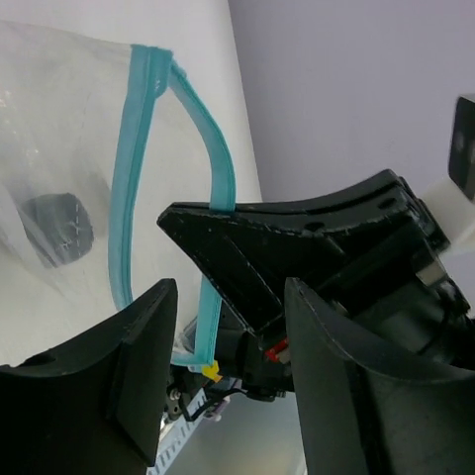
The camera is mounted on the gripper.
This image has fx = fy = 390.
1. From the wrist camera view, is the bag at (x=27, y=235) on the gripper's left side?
Yes.
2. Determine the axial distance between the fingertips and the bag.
4.6 inches.
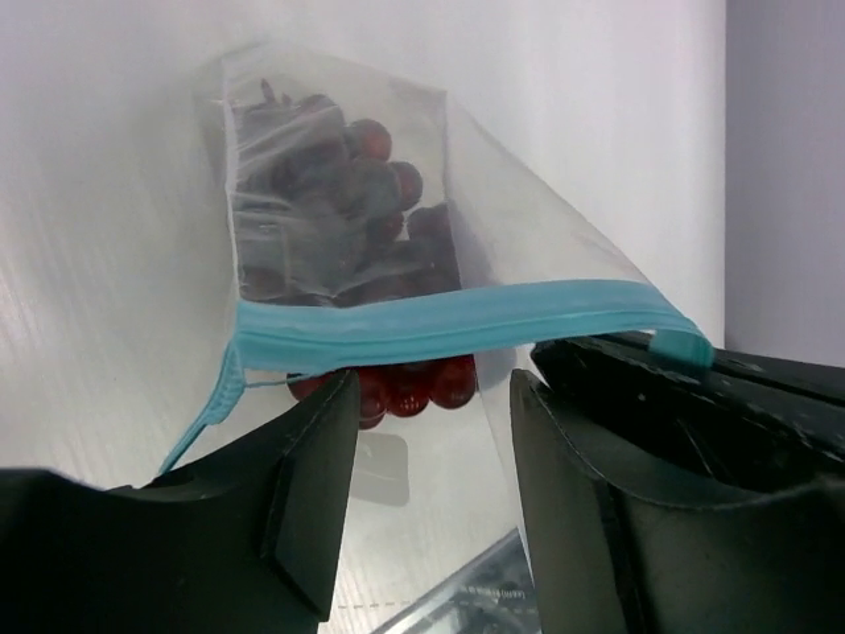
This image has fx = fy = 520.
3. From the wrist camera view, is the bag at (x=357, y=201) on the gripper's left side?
Yes.
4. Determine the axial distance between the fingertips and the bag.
4.3 inches.
